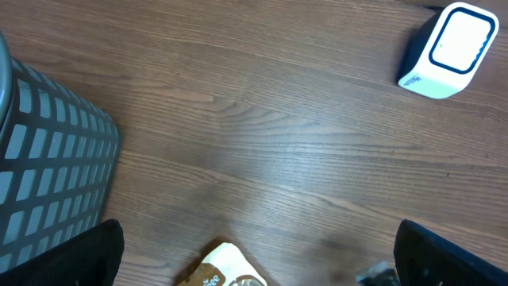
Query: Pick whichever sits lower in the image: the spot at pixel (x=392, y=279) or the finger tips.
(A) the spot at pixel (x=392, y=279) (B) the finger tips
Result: A
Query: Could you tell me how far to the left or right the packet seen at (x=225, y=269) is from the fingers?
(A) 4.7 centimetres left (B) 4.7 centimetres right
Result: A
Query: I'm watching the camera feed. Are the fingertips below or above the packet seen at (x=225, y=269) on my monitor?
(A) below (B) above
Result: B
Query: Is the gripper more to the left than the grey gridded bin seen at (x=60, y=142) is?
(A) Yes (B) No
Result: B
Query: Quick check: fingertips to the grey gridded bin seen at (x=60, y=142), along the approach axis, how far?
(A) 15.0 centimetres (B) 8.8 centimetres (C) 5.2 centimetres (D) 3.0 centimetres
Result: A
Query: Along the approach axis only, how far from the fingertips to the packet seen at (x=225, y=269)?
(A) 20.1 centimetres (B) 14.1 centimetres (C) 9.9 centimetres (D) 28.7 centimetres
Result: A
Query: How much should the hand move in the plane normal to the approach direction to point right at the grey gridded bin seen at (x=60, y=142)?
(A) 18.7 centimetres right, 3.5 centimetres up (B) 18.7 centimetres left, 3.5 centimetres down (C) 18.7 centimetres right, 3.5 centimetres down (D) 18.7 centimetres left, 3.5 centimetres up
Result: B
